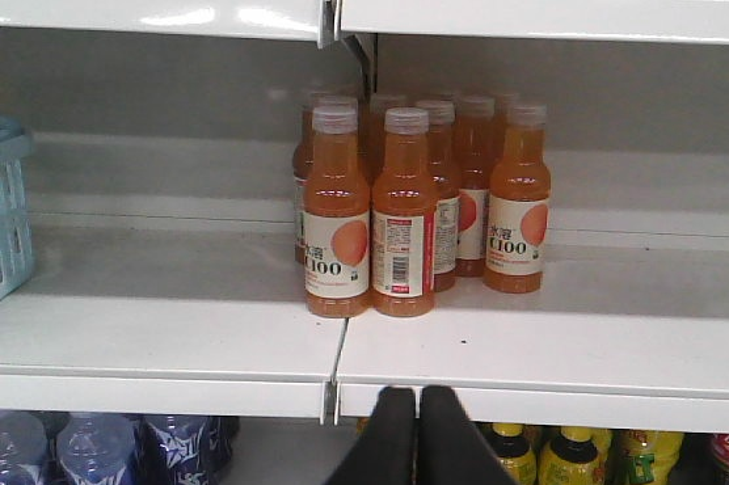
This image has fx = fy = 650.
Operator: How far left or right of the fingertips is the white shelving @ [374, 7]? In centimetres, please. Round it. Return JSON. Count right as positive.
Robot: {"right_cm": -2}
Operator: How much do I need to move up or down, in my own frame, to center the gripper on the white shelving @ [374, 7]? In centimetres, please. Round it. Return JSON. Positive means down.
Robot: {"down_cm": -8}
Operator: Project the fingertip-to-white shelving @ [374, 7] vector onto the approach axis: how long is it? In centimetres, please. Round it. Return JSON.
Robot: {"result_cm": 35}
